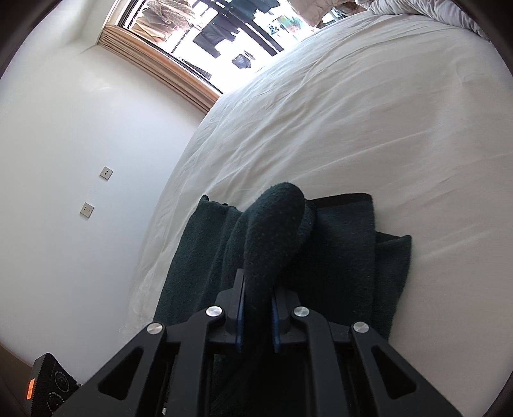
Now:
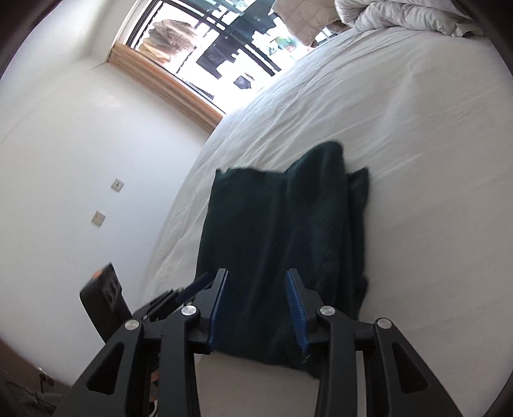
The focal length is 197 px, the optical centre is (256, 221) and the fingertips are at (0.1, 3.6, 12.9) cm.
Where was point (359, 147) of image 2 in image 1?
[399, 184]
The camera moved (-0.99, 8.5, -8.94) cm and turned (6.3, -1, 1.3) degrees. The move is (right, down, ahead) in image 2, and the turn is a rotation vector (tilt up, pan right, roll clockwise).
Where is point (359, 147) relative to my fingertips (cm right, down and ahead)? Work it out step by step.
In image 1: (399, 184)
Lens distortion: too large to triangulate
Depth ≈ 23.4 cm
Right of the camera ≈ 14.4 cm
Down from the camera ≈ -10.3 cm
Offset = (right, down, depth) - fingertips = (14.4, -10.3, 23.4) - (0.1, 3.6, 12.9) = (14.3, -13.9, 10.5) cm
If I closed now, would that point be between the fingertips? no
